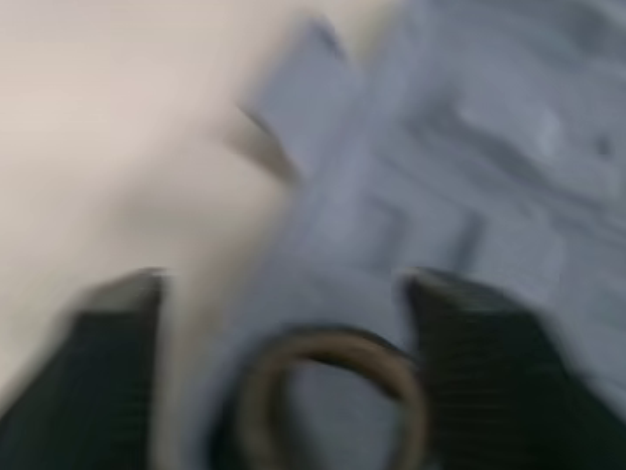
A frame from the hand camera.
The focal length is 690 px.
**Less than 5 in between the lens and the surface at (335,207)?**
no

**Can you tell how far the surface at (505,42) is from the camera?**
9 in

**Could you tell me how far apart the surface at (495,9) and the surface at (370,407) really are?**
6 in

**What is the depth value of the surface at (495,9)?**
9 in

**How much distance separates the camera from the surface at (469,44)?**
9 in

